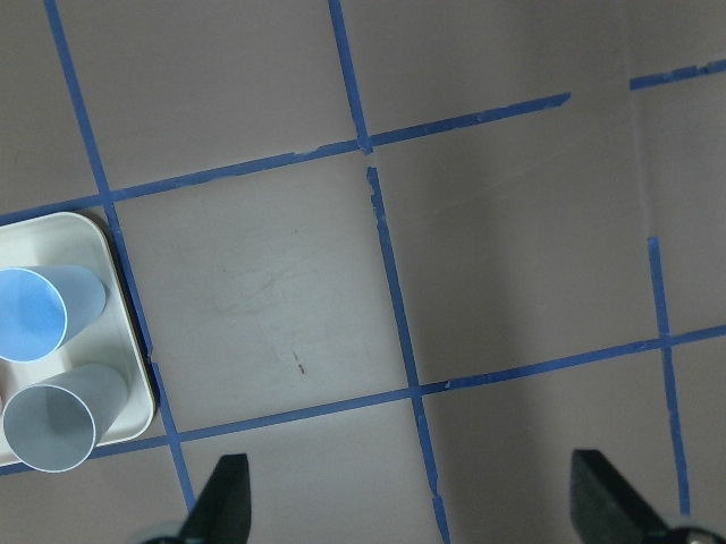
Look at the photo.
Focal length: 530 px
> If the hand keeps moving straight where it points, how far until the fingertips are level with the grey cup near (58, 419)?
11.8 in.
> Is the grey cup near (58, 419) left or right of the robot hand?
Left.
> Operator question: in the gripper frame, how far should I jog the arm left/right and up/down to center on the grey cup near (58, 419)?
Left: 11.5 in and down: 4.3 in.
